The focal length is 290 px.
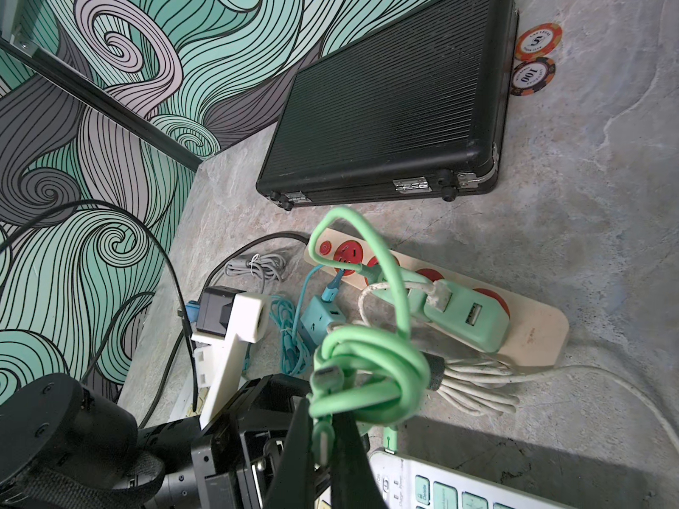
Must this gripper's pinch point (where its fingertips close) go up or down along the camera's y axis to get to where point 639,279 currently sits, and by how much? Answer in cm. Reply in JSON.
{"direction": "up", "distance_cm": 3.4}

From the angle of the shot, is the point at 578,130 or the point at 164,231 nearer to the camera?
the point at 578,130

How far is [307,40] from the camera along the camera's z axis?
0.467 meters

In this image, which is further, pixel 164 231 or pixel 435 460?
pixel 164 231

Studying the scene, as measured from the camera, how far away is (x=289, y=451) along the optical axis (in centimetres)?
7.1

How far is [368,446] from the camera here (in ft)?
0.805

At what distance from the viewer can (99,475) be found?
0.161 meters

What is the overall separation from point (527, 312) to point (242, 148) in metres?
0.593

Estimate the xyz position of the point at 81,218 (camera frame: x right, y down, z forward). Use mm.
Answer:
(-537, -70, 556)

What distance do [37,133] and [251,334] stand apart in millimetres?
667

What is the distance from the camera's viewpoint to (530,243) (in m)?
0.247

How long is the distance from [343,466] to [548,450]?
0.201 metres

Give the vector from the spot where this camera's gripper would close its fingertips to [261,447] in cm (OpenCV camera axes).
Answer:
(-4.1, 5.8, 7.5)

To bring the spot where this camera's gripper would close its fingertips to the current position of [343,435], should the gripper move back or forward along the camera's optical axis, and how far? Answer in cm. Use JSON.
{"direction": "back", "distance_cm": 1.9}

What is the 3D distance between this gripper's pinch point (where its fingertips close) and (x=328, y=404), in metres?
0.013

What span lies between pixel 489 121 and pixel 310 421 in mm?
247

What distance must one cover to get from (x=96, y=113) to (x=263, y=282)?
22.69 inches

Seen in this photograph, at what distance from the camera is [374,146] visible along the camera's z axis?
29.5 centimetres

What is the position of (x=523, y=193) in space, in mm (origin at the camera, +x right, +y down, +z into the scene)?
(160, -50, 263)

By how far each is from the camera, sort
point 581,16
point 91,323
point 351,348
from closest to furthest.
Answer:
point 351,348
point 581,16
point 91,323

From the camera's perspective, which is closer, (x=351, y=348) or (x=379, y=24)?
(x=351, y=348)

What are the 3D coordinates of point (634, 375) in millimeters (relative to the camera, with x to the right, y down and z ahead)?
(180, 70, 190)

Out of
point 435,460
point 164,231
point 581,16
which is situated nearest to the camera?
point 435,460

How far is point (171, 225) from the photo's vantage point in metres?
0.708

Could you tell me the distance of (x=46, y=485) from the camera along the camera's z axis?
0.461ft

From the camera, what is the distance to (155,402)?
17.87 inches

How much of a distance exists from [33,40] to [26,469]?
0.741 meters
